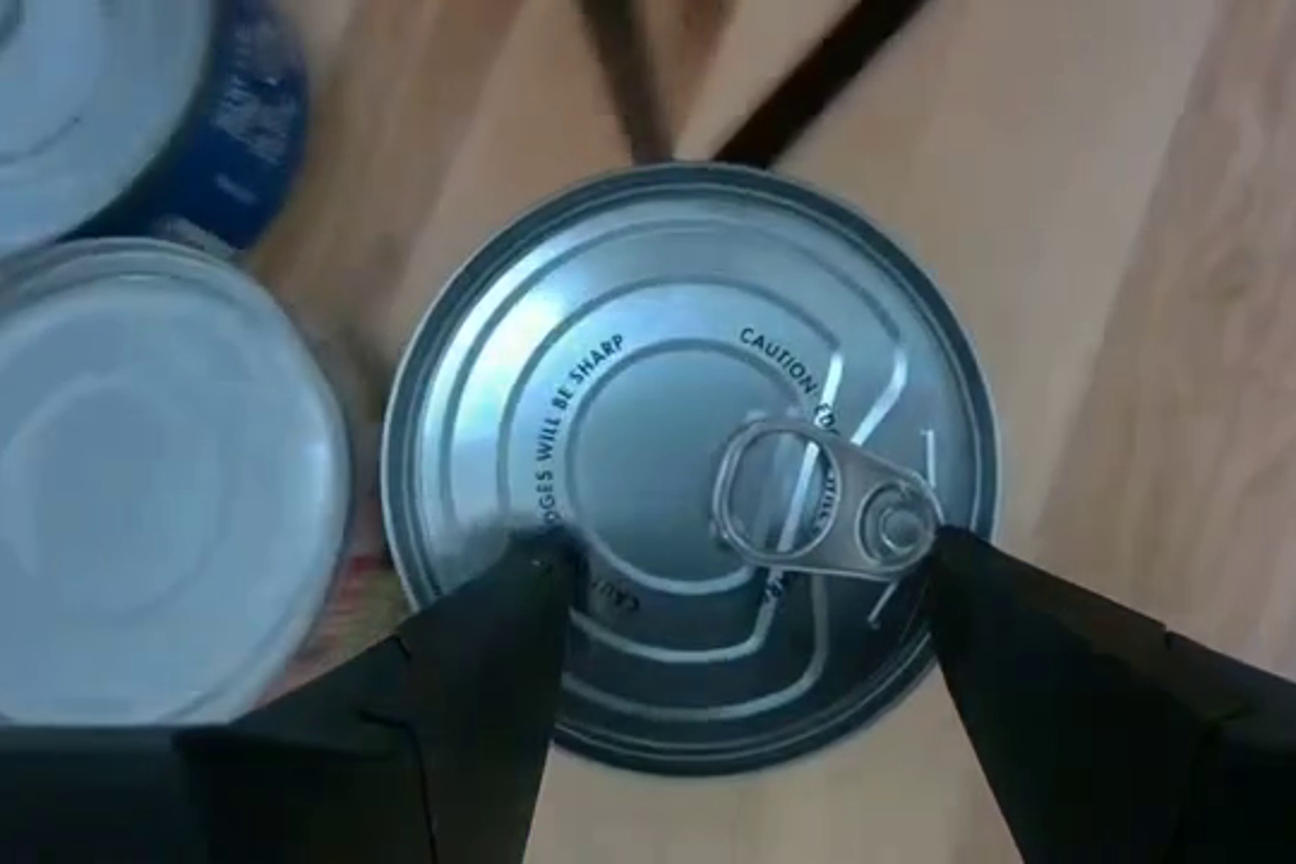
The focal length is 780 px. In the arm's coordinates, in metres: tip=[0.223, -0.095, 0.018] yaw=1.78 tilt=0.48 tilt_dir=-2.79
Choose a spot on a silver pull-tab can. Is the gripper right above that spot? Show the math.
Silver pull-tab can: at (694, 457)
Spot straight below the gripper: (748, 574)
Error right in the picture ≈ -0.008 m
Error up in the picture ≈ 0.016 m
Picture right, in the arm's axes = (cos(yaw), sin(yaw)) = (cos(1.78), sin(1.78)) = (-0.208, 0.978)
Picture up, in the arm's axes = (-sin(yaw), cos(yaw)) = (-0.978, -0.208)
Move = error right × picture right + error up × picture up = -0.008 × (-0.208, 0.978) + 0.016 × (-0.978, -0.208) = (-0.014, -0.011) m
Target = tip + move = (0.223, -0.095) + (-0.014, -0.011) = (0.209, -0.106) m
Distance to move = √((-0.014)² + (-0.011)²) = 0.018 m
Lined up (within 0.02 m)? 0.018 < 0.02, so yes
